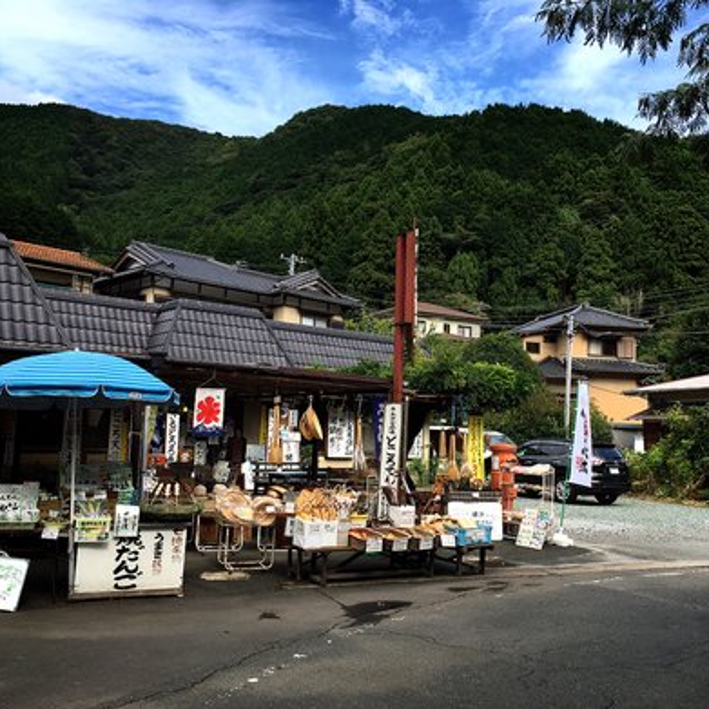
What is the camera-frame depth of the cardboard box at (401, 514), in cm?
961.7
